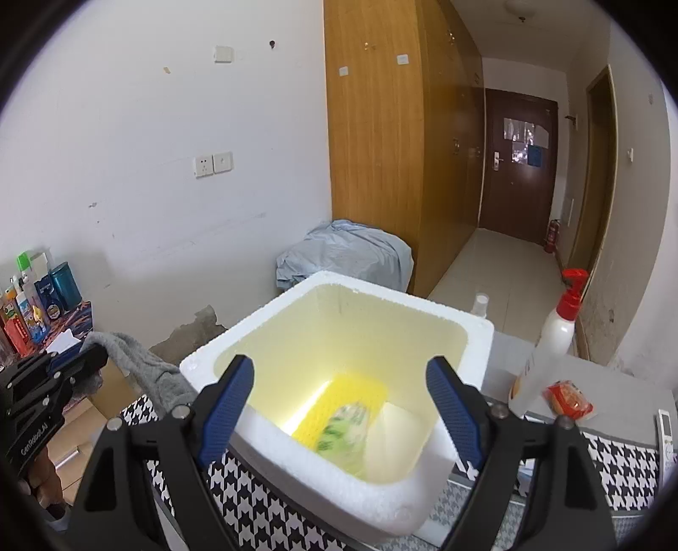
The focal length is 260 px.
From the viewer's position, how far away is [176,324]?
0.974 m

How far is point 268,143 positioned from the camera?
106.2 centimetres

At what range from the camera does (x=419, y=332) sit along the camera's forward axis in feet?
0.692

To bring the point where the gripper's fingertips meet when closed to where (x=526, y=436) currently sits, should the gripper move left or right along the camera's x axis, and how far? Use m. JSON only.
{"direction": "right", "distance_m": 0.057}

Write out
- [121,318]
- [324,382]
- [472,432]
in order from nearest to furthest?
[472,432], [324,382], [121,318]

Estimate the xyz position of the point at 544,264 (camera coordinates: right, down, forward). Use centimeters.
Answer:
(234.5, -27.2, 227.4)

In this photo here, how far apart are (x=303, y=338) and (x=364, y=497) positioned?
16.9 cm

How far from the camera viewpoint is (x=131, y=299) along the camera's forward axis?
0.771 meters

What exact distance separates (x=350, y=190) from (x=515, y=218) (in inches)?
108.42

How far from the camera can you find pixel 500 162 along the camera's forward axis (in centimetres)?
265.9

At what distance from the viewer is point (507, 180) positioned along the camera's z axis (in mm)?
2707

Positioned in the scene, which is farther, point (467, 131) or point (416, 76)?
point (467, 131)

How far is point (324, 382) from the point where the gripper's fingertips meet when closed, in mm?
177

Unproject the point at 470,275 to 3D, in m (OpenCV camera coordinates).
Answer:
(1.167, -0.118, 2.110)

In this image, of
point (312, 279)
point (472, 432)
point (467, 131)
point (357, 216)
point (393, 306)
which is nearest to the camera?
point (472, 432)

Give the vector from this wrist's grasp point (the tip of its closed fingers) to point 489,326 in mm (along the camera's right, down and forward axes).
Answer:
(117, -7, 49)

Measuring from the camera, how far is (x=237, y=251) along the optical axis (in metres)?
1.140

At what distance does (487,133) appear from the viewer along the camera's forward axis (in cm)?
257.2

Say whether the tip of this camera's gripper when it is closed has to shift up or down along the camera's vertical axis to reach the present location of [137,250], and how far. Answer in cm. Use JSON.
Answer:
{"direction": "up", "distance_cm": 18.0}

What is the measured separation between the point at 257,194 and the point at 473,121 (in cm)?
226.6

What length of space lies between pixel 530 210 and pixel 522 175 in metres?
0.487

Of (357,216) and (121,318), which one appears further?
(357,216)

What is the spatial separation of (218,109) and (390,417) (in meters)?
1.176

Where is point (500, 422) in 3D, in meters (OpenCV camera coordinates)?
(0.050, 0.041, 0.061)

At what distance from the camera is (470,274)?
6.920ft

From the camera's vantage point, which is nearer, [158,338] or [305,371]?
[305,371]

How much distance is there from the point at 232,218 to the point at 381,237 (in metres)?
0.767
